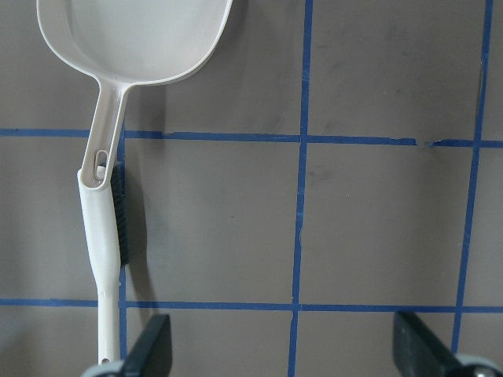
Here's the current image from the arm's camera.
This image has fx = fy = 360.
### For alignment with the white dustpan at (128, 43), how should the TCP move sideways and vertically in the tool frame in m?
0.174 m to the left, 0.215 m up

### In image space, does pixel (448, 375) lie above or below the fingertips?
below

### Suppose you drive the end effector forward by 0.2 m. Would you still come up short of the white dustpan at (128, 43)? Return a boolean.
true

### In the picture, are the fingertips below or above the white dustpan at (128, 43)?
below

